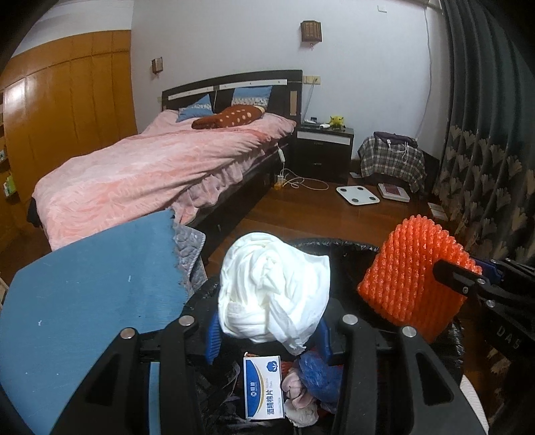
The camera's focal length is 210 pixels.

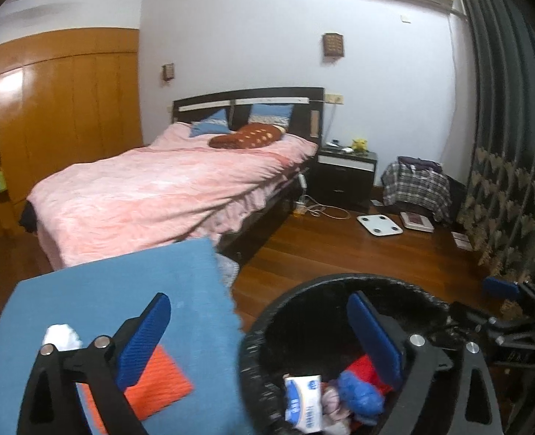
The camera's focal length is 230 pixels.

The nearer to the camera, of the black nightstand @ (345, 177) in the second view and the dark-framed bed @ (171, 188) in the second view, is the dark-framed bed.
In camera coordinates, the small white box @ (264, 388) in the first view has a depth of 220 millimeters.
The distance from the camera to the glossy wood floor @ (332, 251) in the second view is 1305 millimeters.
